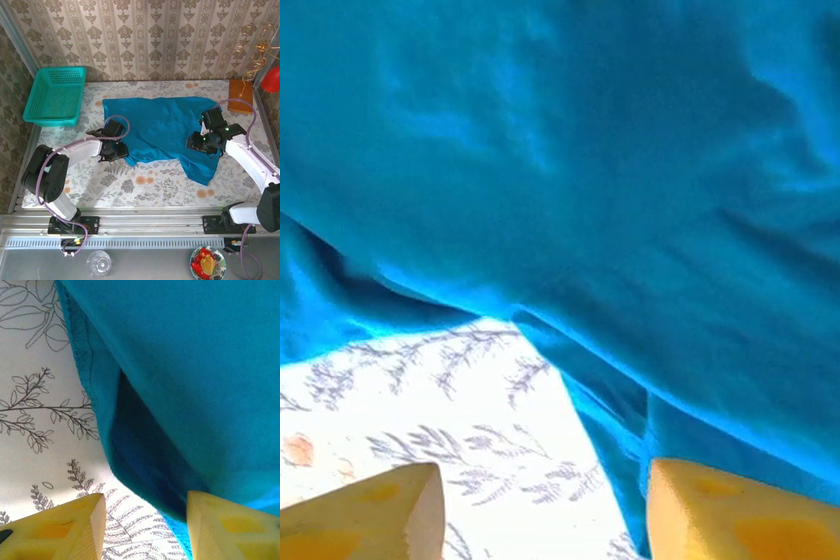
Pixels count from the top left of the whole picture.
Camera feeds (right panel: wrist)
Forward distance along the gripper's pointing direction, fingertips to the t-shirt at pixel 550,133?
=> 132 mm
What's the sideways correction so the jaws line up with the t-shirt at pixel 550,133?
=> right by 4 mm
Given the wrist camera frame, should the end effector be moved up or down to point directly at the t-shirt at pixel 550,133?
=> up
